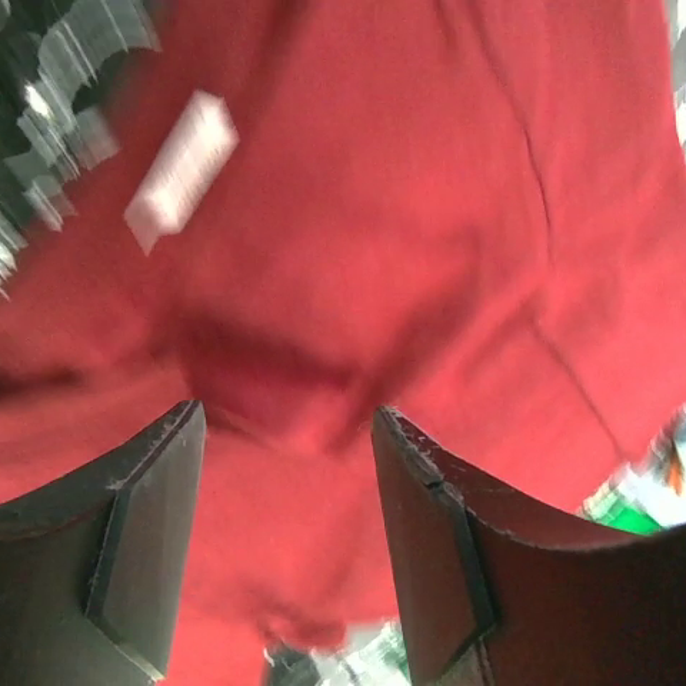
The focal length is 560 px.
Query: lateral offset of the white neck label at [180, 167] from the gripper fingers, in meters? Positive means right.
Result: -0.030
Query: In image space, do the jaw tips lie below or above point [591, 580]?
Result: above
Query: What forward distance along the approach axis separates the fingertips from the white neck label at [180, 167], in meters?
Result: 0.055
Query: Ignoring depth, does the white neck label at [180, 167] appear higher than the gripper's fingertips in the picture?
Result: yes
